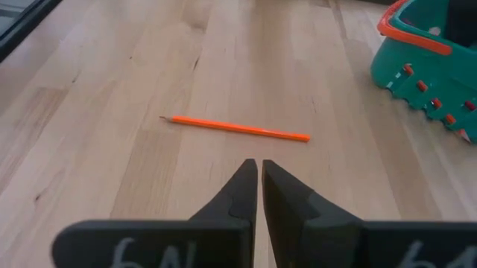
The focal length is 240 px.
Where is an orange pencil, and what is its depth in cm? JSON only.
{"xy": [238, 128], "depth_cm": 28.1}
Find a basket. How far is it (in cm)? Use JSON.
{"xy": [421, 74], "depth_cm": 31.0}
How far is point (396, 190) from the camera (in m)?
0.266
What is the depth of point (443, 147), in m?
0.312
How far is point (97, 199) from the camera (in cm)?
21.7
